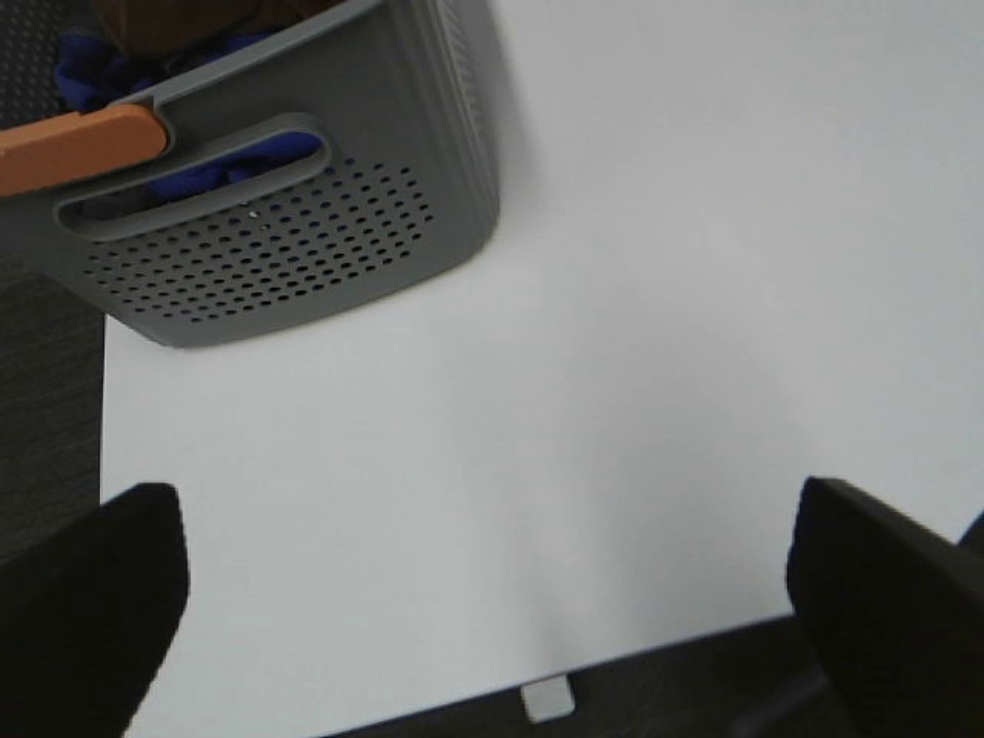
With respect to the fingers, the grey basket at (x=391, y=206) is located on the left.
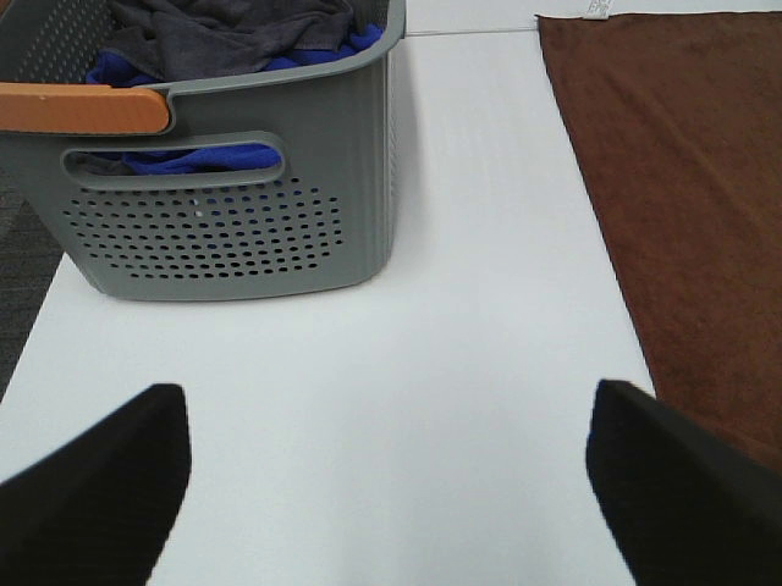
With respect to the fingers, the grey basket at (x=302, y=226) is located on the left.
